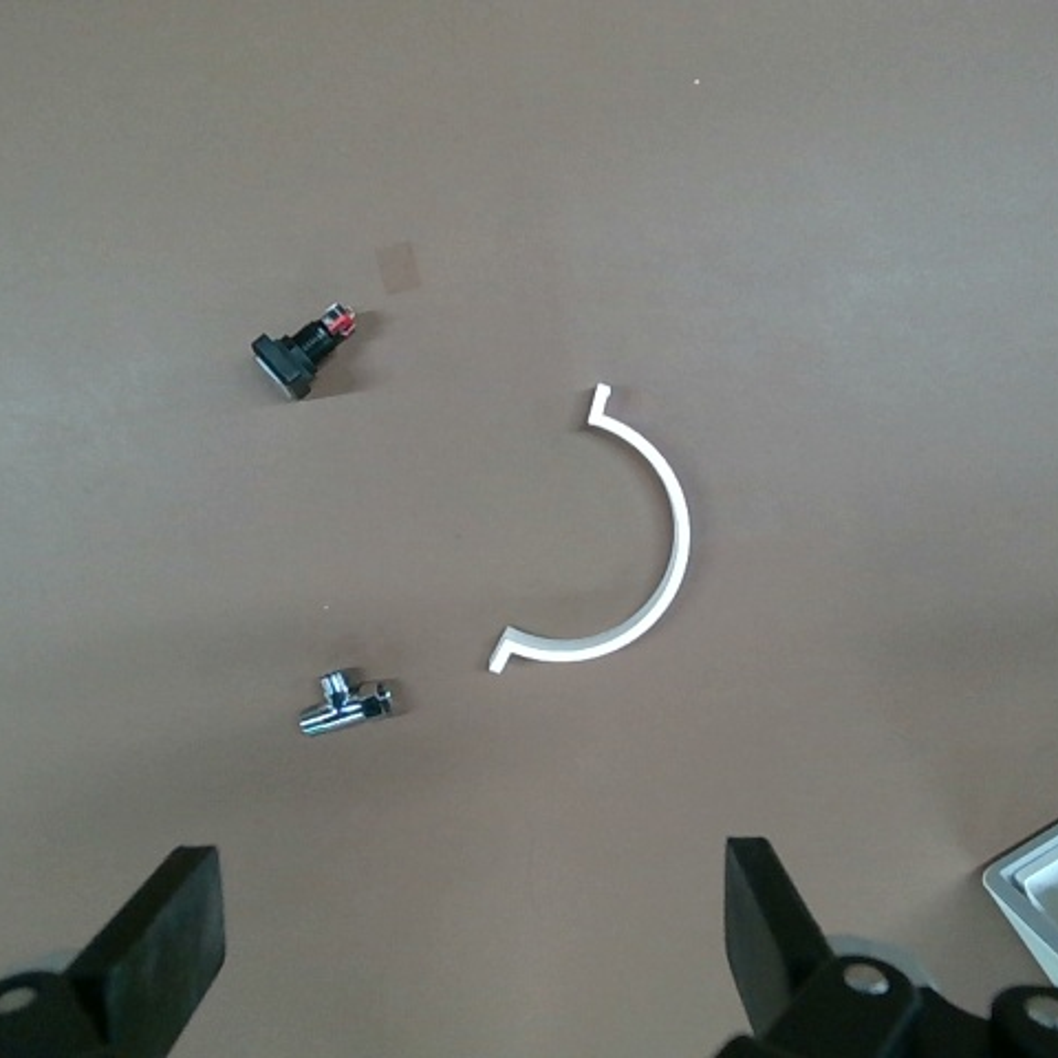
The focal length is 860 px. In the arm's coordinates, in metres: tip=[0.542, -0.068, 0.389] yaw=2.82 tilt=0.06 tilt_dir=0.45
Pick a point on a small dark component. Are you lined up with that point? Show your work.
Small dark component: pixel (292, 362)
Going straight down, the gripper lands at: (541, 556)
Gap right in the image ≈ -0.143 m
Gap up in the image ≈ 0.124 m
Image right, in the arm's axes = (cos(yaw), sin(yaw)) = (cos(2.82), sin(2.82)) = (-0.949, 0.316)
Image up, in the arm's axes = (-sin(yaw), cos(yaw)) = (-0.316, -0.949)
Move = gap right × image right + gap up × image up = -0.143 × (-0.949, 0.316) + 0.124 × (-0.316, -0.949) = (0.097, -0.163) m
New position = tip + move = (0.542, -0.068) + (0.097, -0.163) = (0.639, -0.231) m
Distance to move = √(0.097² + (-0.163)²) = 0.190 m
Lined up (within 0.02 m)? 0.190 ≥ 0.02, so no
